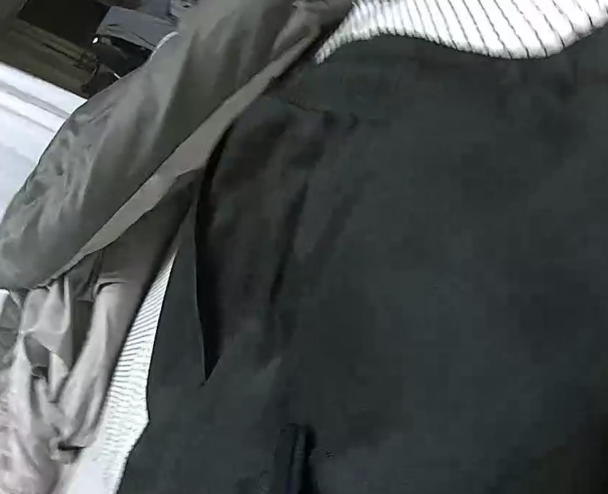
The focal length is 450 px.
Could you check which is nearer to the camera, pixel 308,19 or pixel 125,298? Pixel 308,19.
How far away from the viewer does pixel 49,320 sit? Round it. 27 in.
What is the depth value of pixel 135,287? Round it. 28 in.
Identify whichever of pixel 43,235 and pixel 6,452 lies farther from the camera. Pixel 6,452.
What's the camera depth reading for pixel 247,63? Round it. 18 in.
